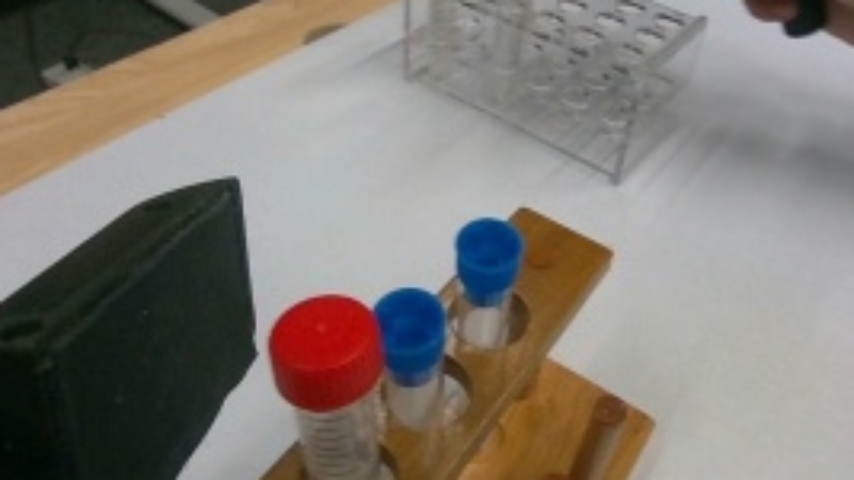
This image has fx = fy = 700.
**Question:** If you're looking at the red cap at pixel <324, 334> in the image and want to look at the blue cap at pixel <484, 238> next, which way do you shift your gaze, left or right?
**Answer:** right

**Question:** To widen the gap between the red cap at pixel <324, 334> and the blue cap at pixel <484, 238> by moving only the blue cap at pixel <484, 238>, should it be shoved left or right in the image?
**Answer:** right

